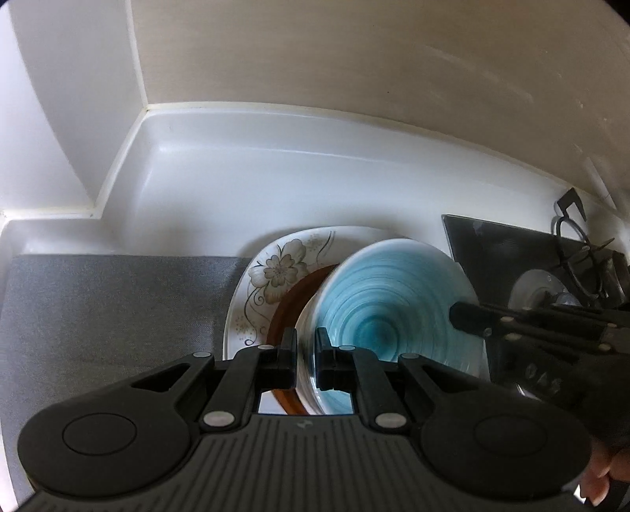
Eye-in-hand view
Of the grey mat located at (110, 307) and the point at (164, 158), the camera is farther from the point at (164, 158).
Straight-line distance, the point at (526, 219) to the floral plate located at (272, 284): 0.41 m.
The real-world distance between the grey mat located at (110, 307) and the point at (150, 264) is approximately 0.06 m.
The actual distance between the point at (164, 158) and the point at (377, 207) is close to 0.27 m.
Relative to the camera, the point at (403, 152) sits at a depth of 0.34 m.
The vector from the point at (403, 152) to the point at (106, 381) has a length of 0.41 m.
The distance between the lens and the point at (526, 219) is 0.36 m.
